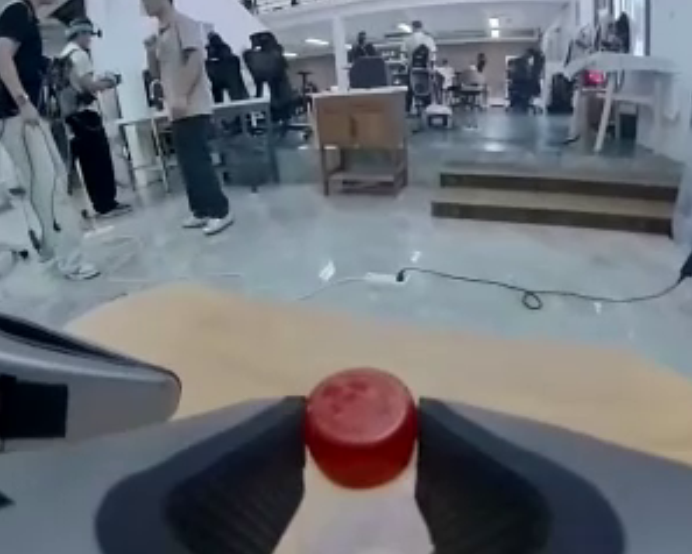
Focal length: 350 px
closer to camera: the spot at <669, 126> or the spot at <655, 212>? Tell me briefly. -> Going with the spot at <655, 212>.
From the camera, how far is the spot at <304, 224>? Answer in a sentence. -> Its depth is about 2.07 m.
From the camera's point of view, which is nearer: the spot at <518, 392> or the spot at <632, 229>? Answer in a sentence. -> That would be the spot at <518, 392>.
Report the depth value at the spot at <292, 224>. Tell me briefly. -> Maybe 2.08 m.
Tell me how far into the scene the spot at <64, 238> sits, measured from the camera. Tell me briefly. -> Close to 1.72 m.
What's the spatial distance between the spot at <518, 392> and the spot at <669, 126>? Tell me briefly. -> About 2.85 m apart.
